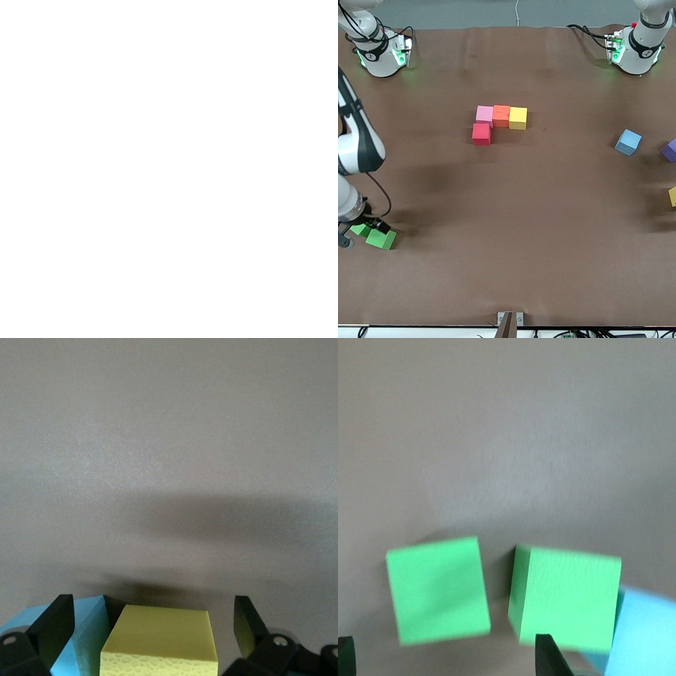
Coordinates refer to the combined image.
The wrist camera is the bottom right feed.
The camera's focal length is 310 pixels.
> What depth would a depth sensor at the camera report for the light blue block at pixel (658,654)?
The depth is 20.1 centimetres.
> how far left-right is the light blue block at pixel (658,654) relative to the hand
13.8 centimetres to the right, roughly.
